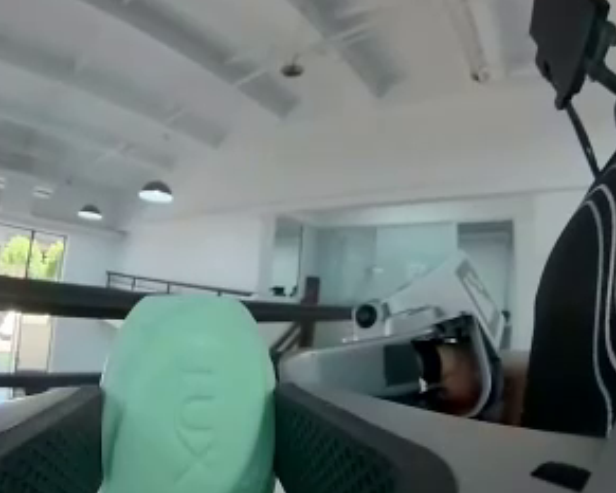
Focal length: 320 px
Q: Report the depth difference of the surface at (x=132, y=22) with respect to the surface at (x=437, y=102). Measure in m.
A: -1.32
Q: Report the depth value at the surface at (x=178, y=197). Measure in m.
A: 5.71
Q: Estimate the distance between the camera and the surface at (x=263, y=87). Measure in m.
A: 4.27
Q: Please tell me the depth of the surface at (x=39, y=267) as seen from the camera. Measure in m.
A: 4.81
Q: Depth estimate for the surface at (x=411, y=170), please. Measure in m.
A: 3.96
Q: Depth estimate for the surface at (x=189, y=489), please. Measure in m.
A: 0.07
